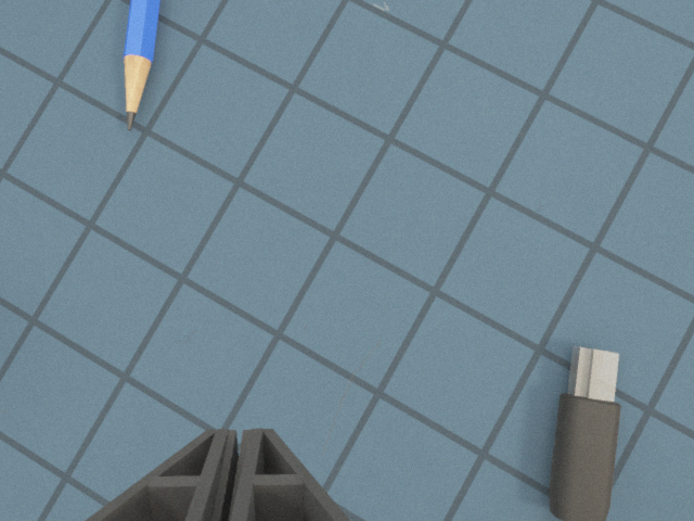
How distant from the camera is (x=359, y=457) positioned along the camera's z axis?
0.194 metres

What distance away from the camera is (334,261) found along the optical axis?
0.661ft

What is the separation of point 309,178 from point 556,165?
0.083 m

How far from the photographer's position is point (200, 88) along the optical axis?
0.209m

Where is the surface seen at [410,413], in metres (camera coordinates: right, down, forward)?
(0.020, 0.049, 0.195)

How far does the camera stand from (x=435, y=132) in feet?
0.673

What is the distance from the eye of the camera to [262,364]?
198 mm

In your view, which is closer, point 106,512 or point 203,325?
point 106,512

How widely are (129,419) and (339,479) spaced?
0.073 m

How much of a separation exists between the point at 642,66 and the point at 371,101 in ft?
0.300

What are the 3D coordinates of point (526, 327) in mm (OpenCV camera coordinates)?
(58, 22, 197)

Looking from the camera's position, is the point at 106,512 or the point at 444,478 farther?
the point at 444,478

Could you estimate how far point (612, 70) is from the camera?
0.206m

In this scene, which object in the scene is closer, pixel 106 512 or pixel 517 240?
pixel 106 512

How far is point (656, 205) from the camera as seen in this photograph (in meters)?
0.200

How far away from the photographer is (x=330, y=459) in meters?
0.194

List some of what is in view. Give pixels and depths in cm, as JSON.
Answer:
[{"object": "plug", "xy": [586, 439], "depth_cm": 18.0}]
